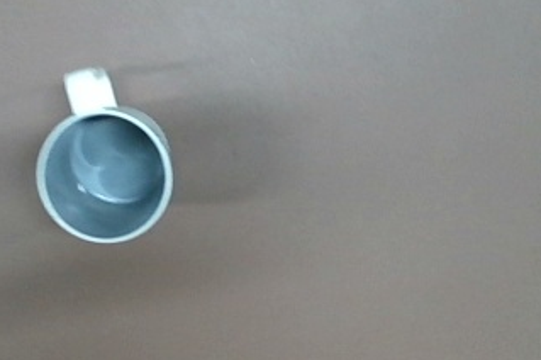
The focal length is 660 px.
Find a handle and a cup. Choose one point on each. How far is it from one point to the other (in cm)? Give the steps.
Handle: at (89, 87), depth ≈ 44.4 cm
Cup: at (104, 162), depth ≈ 49.9 cm
Difference in the image plane ≈ 4.9 cm
Depth difference = 49.9 − 44.4 = 5.5 cm
Distance = √(difference in the image plane² + depth difference²) = √(4.9² + 5.5²) = 7.4 cm
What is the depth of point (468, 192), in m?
0.52
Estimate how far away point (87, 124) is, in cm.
49.0
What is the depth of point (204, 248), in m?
0.52
